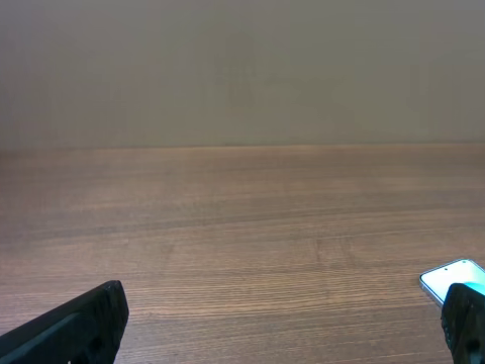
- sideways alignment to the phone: right by 18 centimeters
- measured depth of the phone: 33 centimeters
